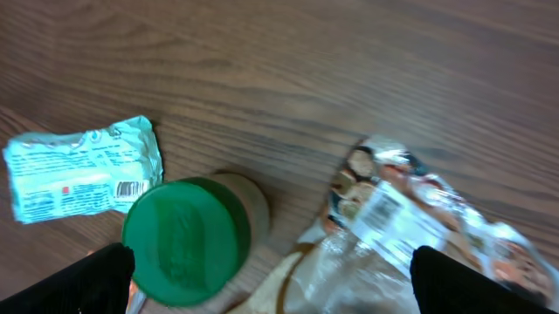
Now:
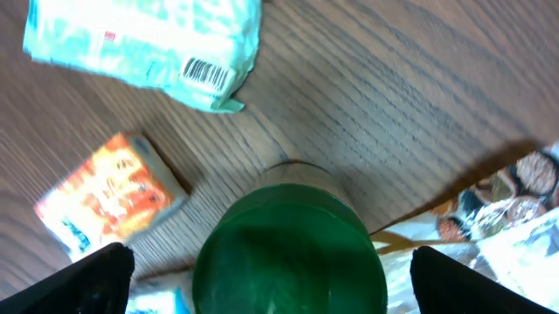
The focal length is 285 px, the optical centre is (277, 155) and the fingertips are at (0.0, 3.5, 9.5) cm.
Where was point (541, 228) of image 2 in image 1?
[377, 200]
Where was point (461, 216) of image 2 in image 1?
[331, 213]
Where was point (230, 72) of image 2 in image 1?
[145, 182]
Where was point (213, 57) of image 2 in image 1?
[131, 177]
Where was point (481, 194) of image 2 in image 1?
[338, 192]
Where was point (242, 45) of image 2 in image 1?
[147, 162]
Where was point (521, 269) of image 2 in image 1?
[377, 234]
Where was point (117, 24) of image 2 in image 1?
[68, 180]
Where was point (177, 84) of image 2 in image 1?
[115, 203]
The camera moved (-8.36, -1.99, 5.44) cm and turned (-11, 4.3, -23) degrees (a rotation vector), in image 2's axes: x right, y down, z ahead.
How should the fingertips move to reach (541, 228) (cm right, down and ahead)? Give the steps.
Same point in image 1: (377, 200)
Lens distortion: small
With the camera's turn undone = (377, 200) rotated by (11, -4.3, 23) degrees = (338, 176)
Shift in x = 338 - 541 = -203 px
Pixels from centre = 338 - 277 = 61 px
Depth = (focal length × move right - pixels from centre × move ahead) / shift = (285 × (-8.36) - 61 × 5.44) / (-203) = (-2382.6 - 331.84) / (-203) = -2714.44 / (-203) = 13.4 cm
Right of the camera ≈ 12.6 cm
Down from the camera ≈ 3.5 cm
From the fingertips = (right, down, depth) - fingertips = (12.6, 3.5, 13.4) - (0.0, 3.5, 9.5) = (12.6, 0.0, 3.9) cm
Would the fingertips close on that exact spot? no
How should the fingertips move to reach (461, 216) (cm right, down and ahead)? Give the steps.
Same point in image 1: (331, 213)
Lens distortion: small
With the camera's turn undone = (331, 213) rotated by (11, -4.3, 23) degrees = (293, 170)
Shift in x = 293 - 461 = -168 px
Pixels from centre = 293 - 277 = 16 px
Depth = (focal length × move right - pixels from centre × move ahead) / shift = (285 × (-8.36) - 16 × 5.44) / (-168) = (-2382.6 - 87.04) / (-168) = -2469.64 / (-168) = 14.7 cm
Right of the camera ≈ 9.7 cm
Down from the camera ≈ 3.2 cm
From the fingertips = (right, down, depth) - fingertips = (9.7, 3.2, 14.7) - (0.0, 3.5, 9.5) = (9.7, -0.3, 5.2) cm
Would the fingertips close on that exact spot? no
